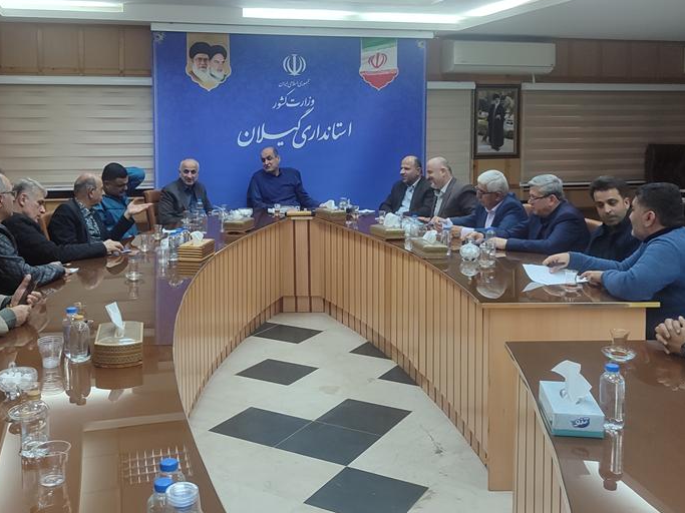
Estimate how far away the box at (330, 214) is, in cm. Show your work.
Edge pixels: (313, 212), (347, 217)
Real span ≈ 29.5 cm
Span in the image = √((347 - 313)² + (217 - 212)²) = 34 px
Focal length ≈ 770 px
Depth = focal length × real span / span in the image = 770 × 29.5 / 34 = 668.1 cm
